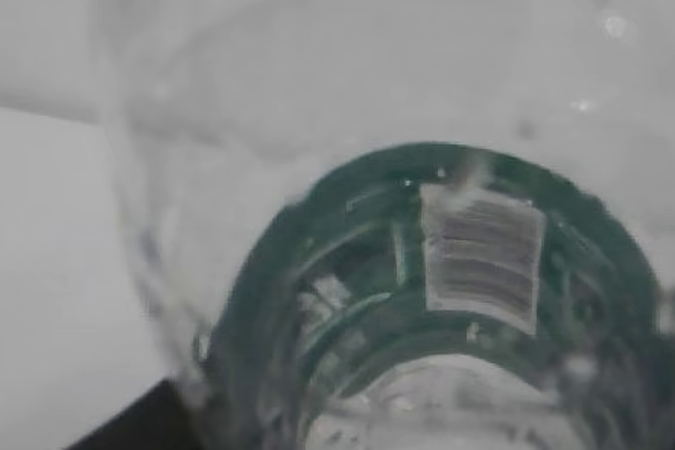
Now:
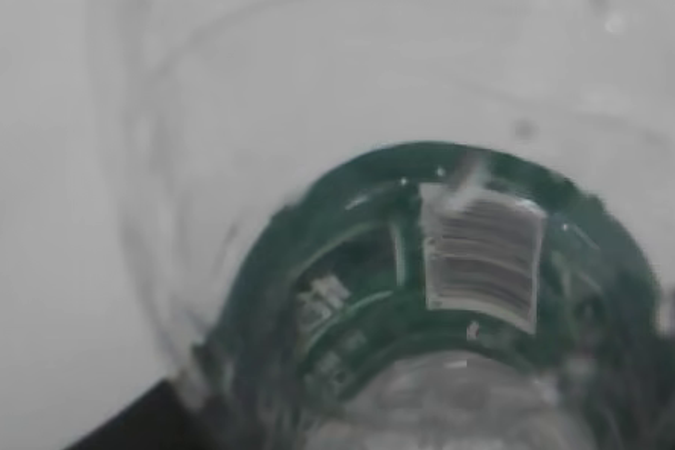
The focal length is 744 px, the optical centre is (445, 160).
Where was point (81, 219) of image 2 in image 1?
hidden
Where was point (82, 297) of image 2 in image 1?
out of view
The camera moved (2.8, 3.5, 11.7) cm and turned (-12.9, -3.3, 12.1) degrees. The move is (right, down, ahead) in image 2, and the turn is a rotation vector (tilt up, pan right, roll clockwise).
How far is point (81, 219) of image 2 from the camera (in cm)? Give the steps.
Same point in image 1: hidden, so can't triangulate
Estimated depth: about 23.7 cm
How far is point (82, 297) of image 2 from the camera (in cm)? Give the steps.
Same point in image 1: out of view, so can't triangulate
Estimated depth: about 21.1 cm
